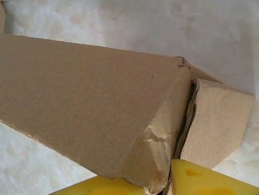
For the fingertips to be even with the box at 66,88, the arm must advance 1.5 centimeters.
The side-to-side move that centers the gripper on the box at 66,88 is 3.6 centimeters to the left.
